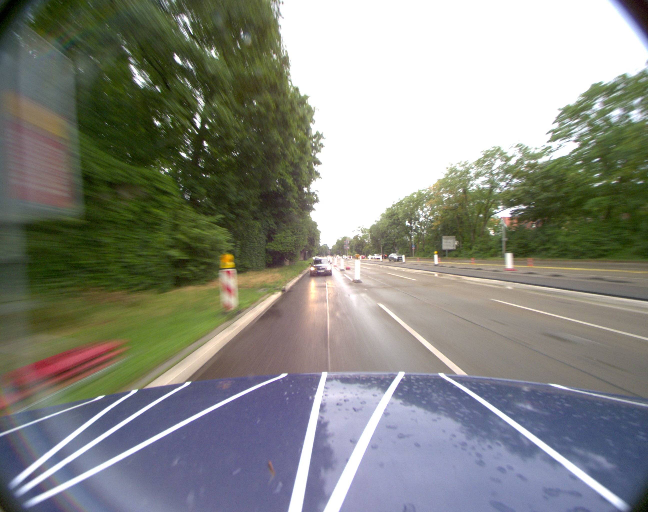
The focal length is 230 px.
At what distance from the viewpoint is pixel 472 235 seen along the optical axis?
3958cm

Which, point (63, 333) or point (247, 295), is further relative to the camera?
point (247, 295)

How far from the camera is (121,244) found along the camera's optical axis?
7.95 m

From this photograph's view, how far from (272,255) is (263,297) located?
15747 mm

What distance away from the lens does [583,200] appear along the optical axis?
23678mm

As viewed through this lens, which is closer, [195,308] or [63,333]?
[63,333]

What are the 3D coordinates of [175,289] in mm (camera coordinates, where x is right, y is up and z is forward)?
(-6823, -1391, 10338)

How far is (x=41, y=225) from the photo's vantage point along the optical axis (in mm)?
2014

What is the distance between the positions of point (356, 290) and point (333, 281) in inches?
163

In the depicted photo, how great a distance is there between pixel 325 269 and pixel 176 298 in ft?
40.2

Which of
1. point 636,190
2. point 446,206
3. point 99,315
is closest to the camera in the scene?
point 99,315

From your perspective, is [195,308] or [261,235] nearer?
[195,308]

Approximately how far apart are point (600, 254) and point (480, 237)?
19094 millimetres

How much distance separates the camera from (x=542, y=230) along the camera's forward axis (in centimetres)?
2579

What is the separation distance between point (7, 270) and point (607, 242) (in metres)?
34.9

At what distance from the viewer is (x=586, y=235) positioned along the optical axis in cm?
2126

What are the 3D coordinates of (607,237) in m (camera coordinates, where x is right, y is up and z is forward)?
(25.18, 1.86, 20.31)

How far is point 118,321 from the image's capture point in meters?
5.02

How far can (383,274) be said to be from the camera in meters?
18.2

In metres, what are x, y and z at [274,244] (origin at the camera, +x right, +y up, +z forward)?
(-4.75, 1.27, 21.24)

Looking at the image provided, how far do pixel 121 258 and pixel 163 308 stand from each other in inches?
117

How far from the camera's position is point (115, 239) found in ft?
25.6

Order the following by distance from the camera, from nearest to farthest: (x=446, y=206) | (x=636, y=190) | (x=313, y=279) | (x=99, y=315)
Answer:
1. (x=99, y=315)
2. (x=313, y=279)
3. (x=636, y=190)
4. (x=446, y=206)
